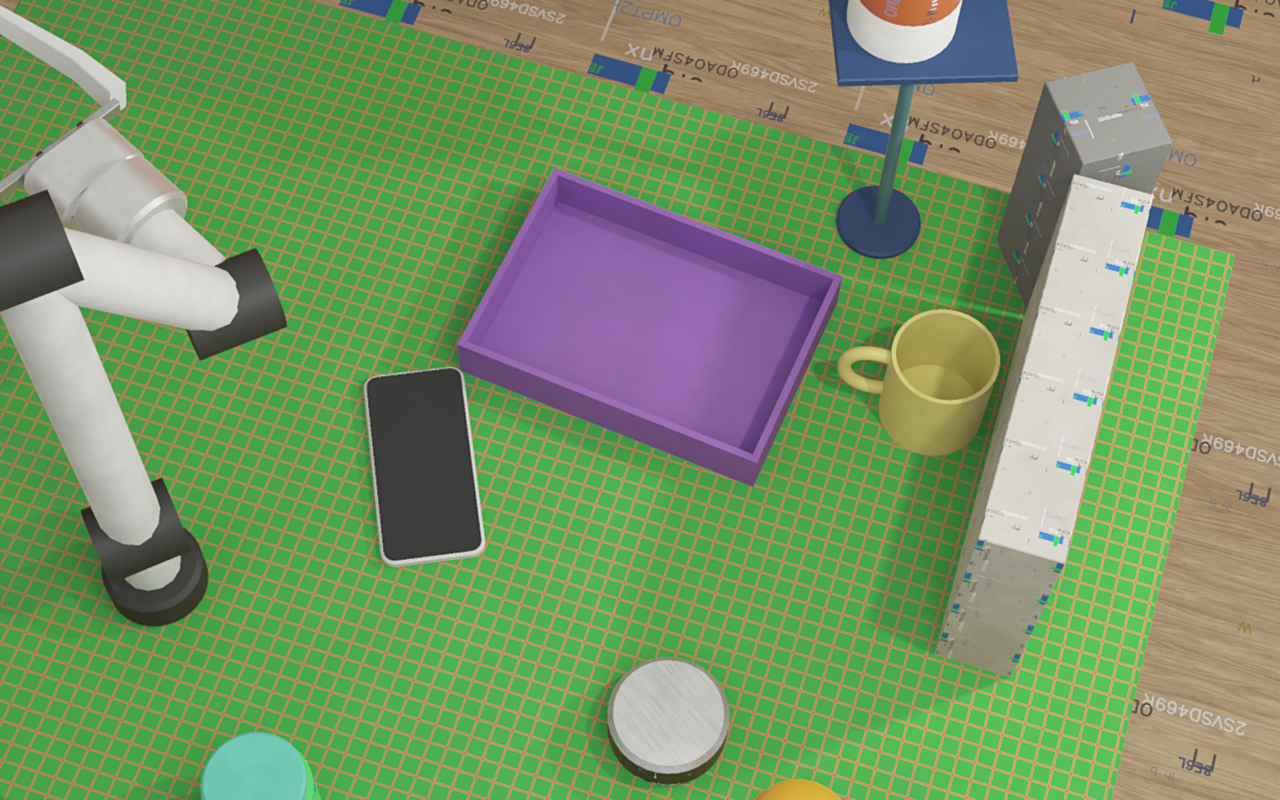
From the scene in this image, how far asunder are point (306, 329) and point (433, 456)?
15.4 cm

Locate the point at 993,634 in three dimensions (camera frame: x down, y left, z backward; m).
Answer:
(0.163, -0.245, -1.516)

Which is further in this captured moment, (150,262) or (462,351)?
(462,351)

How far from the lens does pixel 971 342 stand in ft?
5.36

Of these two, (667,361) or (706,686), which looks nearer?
(706,686)

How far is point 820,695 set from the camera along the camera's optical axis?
5.121ft

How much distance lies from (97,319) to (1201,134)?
68.81 inches

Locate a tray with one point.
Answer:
[651,325]

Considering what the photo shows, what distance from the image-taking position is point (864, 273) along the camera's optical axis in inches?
67.99

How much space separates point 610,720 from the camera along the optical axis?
59.63 inches

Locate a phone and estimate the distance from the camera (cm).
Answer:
(423, 467), 163.0 cm

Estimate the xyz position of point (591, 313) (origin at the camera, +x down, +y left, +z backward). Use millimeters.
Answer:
(-67, 38, -1701)

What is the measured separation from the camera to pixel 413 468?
5.347 feet

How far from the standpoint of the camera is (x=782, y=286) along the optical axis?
5.629 ft

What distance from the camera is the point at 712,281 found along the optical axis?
1717 mm

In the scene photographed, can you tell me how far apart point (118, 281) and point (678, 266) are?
56.2 cm

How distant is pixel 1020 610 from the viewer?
1469 mm

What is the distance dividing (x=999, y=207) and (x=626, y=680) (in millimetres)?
516

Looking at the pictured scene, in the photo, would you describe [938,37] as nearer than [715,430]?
Yes
